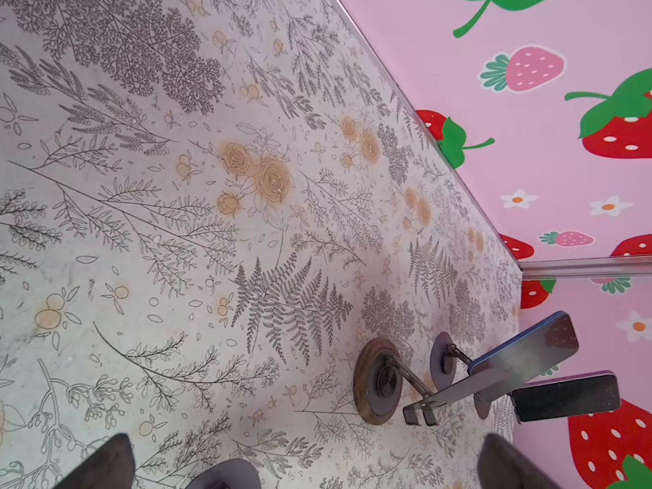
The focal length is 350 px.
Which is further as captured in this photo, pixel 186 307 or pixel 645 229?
pixel 645 229

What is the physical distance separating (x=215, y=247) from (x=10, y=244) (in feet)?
0.425

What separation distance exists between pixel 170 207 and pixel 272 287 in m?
0.114

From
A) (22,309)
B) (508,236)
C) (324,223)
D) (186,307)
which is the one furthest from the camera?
(508,236)

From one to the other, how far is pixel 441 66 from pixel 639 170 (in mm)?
369

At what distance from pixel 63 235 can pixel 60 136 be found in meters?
0.059

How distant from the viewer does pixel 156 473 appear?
23.8 cm

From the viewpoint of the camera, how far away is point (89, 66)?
0.230 meters

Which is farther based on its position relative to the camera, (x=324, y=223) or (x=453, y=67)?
(x=453, y=67)

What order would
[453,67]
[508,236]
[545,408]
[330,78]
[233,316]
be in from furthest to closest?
[508,236]
[545,408]
[453,67]
[330,78]
[233,316]

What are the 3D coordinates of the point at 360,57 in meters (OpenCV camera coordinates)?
(0.043, -0.224, 0.459)

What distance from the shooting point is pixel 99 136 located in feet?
0.757

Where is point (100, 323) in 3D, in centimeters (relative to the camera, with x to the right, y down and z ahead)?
(-14.8, 4.8, 22.1)

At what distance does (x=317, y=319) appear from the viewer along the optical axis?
0.365 meters

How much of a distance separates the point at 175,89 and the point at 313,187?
0.159m

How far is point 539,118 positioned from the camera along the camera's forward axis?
1.810 feet

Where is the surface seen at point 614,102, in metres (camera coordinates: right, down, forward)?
(0.393, -0.180, 0.505)

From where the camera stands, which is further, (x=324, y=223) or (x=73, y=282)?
(x=324, y=223)

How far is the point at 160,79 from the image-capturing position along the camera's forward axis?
0.265 meters

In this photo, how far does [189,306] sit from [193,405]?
0.070 m

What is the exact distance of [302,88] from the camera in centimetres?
37.7

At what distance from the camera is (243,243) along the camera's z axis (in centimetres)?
30.7

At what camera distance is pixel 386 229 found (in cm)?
47.1
